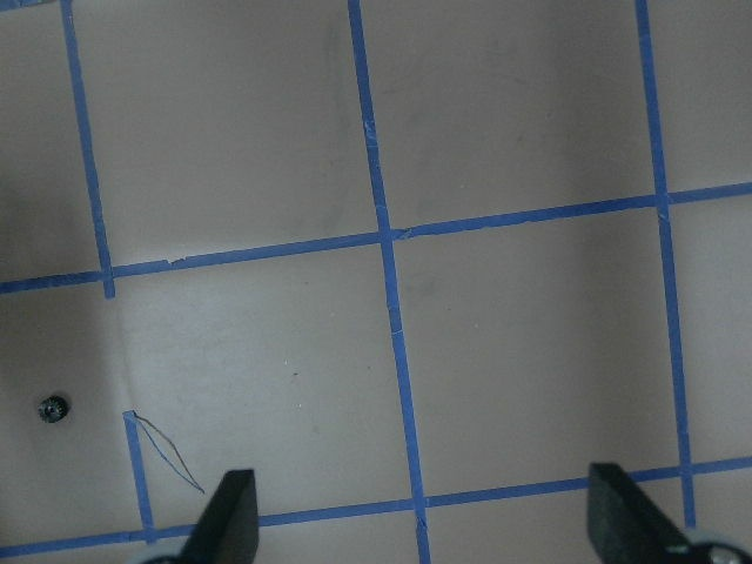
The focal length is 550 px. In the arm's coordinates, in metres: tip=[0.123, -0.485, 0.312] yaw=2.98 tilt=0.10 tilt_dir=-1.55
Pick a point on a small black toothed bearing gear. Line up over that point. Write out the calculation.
Small black toothed bearing gear: at (53, 408)
Going straight down, the gripper lands at: (401, 344)
Error right in the image: about -0.309 m
Error up in the image: about -0.050 m
Image right, in the arm's axes = (cos(yaw), sin(yaw)) = (cos(2.98), sin(2.98)) = (-0.987, 0.161)
Image up, in the arm's axes = (-sin(yaw), cos(yaw)) = (-0.161, -0.987)
Move = error right * image right + error up * image up = -0.309 * (-0.987, 0.161) + (-0.050) * (-0.161, -0.987) = (0.313, 0.000) m
Goal = tip + move = (0.123, -0.485) + (0.313, 0.000) = (0.436, -0.485) m
Length of the move = sqrt(0.313^2 + 0.000^2) = 0.313 m
Lined up before the move (within 0.02 m)? 0.313 >= 0.02, so no
